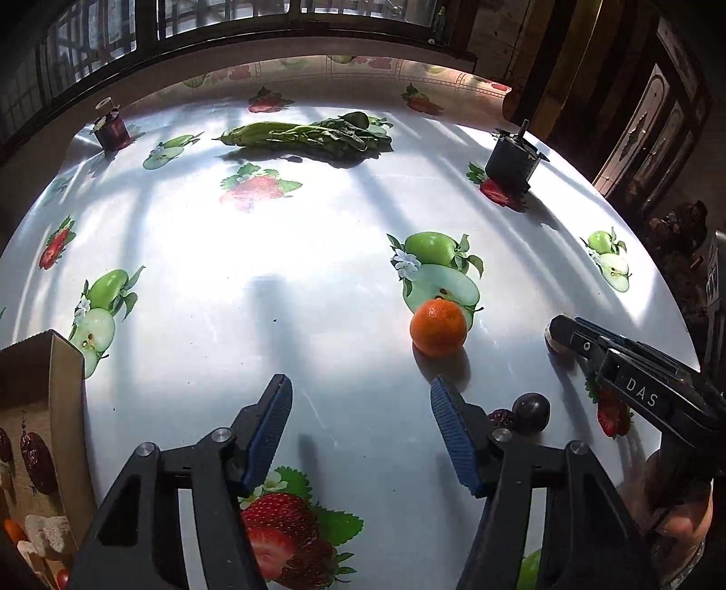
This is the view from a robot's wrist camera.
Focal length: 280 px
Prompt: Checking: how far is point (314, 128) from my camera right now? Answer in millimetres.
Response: 248 millimetres

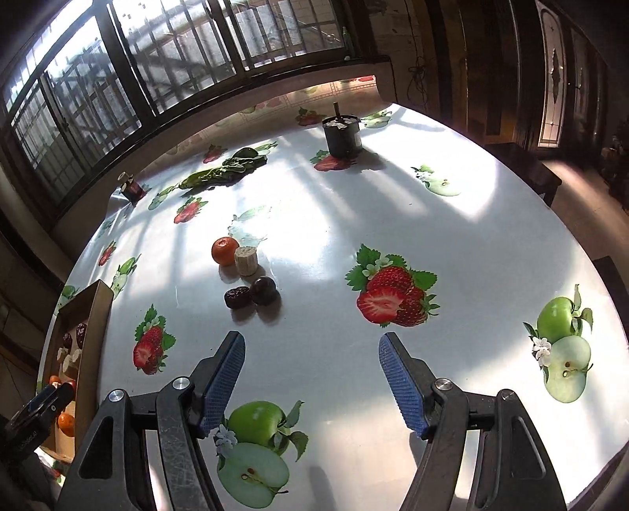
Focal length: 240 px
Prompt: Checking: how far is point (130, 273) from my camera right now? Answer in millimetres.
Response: 320 millimetres

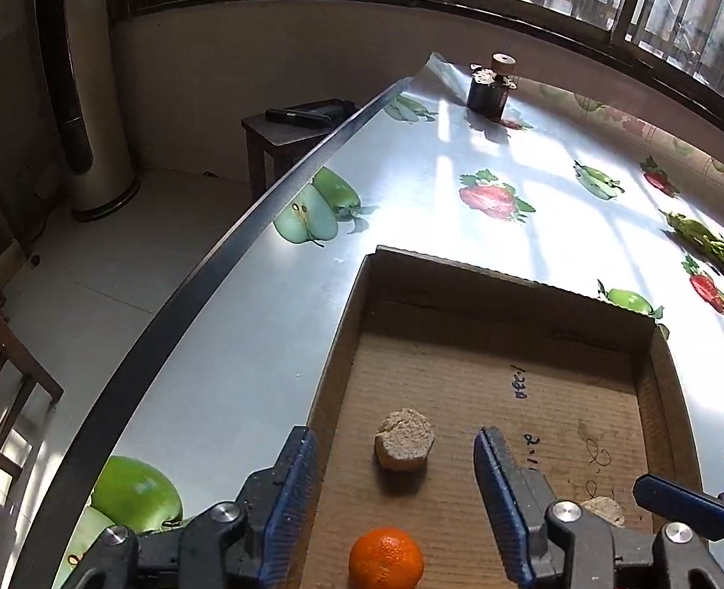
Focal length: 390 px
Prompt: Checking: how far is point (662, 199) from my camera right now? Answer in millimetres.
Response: 428 millimetres

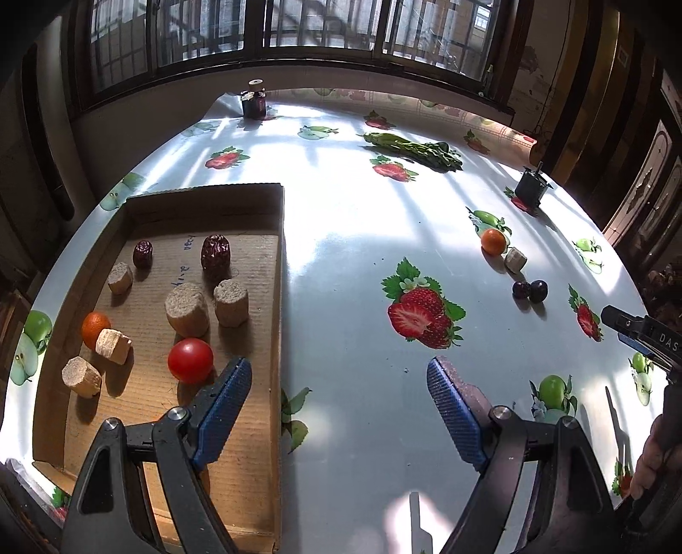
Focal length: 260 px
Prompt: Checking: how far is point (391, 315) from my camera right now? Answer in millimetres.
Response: 208 millimetres

